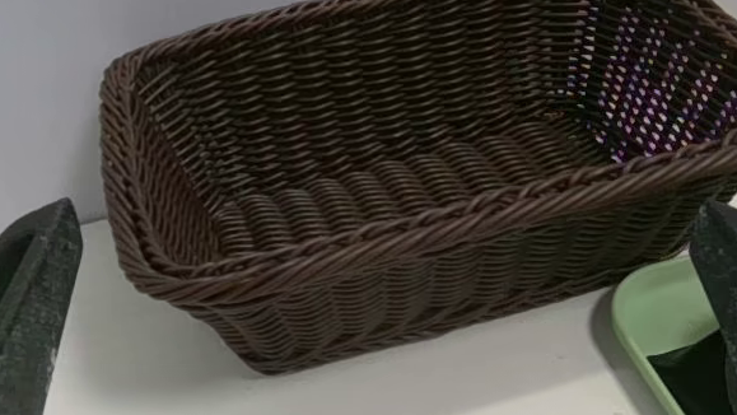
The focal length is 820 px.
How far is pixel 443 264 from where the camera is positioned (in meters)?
0.344

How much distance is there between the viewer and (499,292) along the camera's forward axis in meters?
0.385

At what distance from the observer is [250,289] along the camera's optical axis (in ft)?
0.997

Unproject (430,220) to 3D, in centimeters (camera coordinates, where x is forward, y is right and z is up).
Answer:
(31.6, 2.3, -0.5)

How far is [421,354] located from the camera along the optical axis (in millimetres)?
392

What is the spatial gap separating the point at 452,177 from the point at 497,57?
0.076 meters

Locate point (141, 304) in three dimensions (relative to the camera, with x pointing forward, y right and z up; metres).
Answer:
(0.440, -0.124, -0.053)

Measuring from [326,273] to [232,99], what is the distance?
0.605 ft

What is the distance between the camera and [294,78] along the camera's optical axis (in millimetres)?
461

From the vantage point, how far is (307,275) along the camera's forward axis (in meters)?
0.304

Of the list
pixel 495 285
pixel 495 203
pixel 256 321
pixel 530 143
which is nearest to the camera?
pixel 495 203

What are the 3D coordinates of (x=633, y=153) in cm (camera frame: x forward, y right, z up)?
(46.1, 14.4, 2.9)

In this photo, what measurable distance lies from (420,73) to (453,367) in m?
0.179

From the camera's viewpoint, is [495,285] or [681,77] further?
[681,77]

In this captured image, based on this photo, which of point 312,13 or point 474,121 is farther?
point 474,121

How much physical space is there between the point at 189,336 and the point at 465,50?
0.224m

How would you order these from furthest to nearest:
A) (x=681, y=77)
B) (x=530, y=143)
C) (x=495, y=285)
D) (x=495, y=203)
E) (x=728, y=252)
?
1. (x=530, y=143)
2. (x=681, y=77)
3. (x=495, y=285)
4. (x=495, y=203)
5. (x=728, y=252)

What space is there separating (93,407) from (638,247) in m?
0.270

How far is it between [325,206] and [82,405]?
17.1cm

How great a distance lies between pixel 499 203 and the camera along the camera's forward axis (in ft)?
1.045

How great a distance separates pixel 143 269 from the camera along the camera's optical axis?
0.310 metres

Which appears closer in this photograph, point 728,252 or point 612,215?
point 728,252

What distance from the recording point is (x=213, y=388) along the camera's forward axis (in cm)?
38.9
